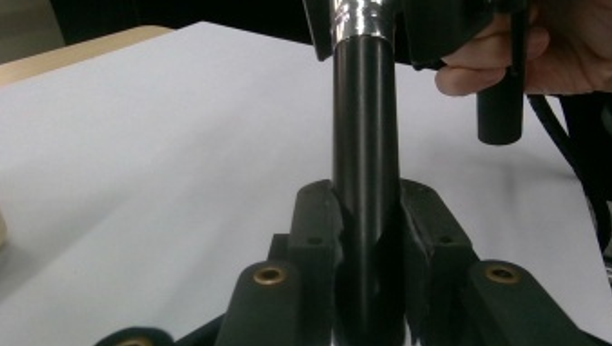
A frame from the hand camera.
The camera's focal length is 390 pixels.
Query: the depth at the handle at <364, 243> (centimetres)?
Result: 8.2 cm
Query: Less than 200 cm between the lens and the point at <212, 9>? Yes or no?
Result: yes
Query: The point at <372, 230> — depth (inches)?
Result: 3.3 in
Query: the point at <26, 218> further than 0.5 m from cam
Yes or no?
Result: no
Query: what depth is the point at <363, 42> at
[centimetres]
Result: 8.7 cm
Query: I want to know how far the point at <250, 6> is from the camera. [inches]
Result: 44.3 in
